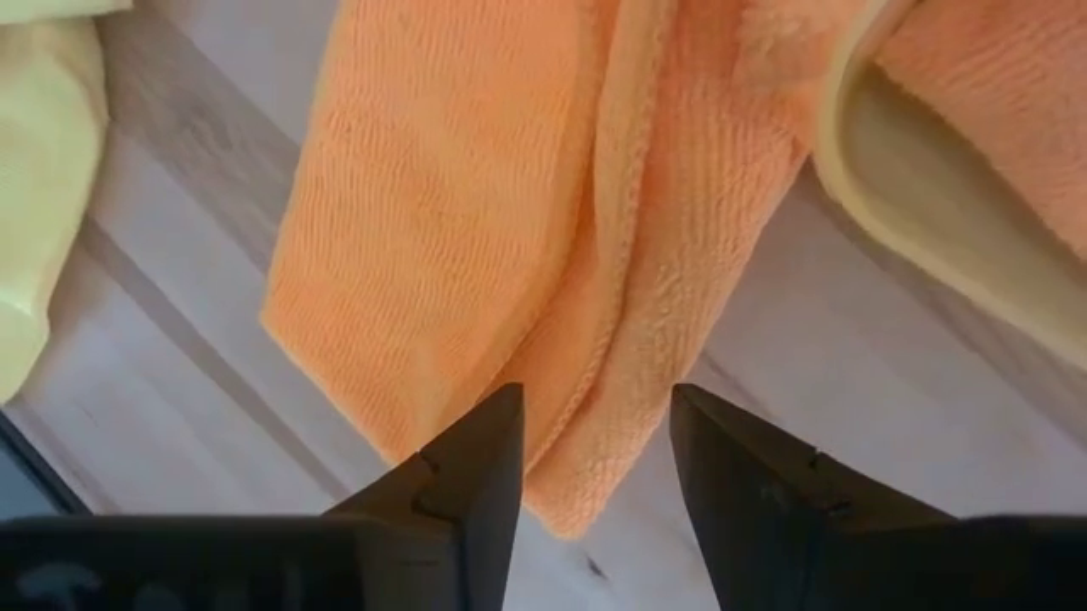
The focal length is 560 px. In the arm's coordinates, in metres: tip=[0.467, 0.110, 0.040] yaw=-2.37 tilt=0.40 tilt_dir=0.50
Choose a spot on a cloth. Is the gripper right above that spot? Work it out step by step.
Cloth: pixel (586, 382)
Where the gripper would land: (614, 382)
Offset right in the picture: about -0.006 m
Offset up in the picture: about 0.000 m
Picture right, in the arm's axes = (cos(yaw), sin(yaw)) = (cos(-2.37), sin(-2.37)) = (-0.717, -0.697)
Picture up, in the arm's axes = (-sin(yaw), cos(yaw)) = (0.697, -0.717)
Move = offset right * picture right + offset up * picture up = -0.006 * (-0.717, -0.697) + 0.000 * (0.697, -0.717) = (0.004, 0.004) m
New position = tip + move = (0.467, 0.110) + (0.004, 0.004) = (0.471, 0.114) m
Distance to move = sqrt(0.004^2 + 0.004^2) = 0.006 m
Lined up (within 0.02 m)? 0.006 < 0.02, so yes
